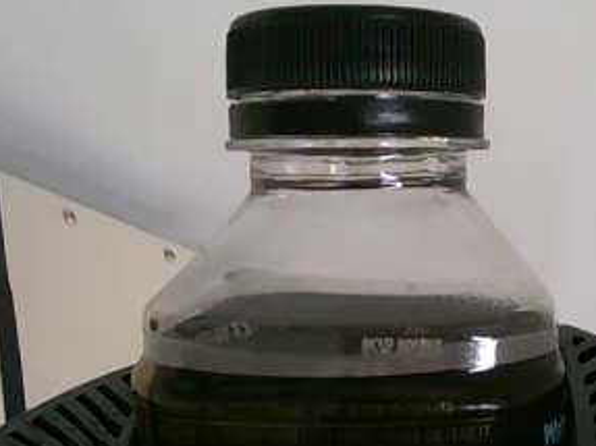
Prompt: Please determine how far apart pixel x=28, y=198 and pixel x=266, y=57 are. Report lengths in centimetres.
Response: 64.6 cm

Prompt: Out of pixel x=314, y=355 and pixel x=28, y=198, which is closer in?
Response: pixel x=314, y=355

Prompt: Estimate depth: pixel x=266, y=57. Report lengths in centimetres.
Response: 10.7 cm

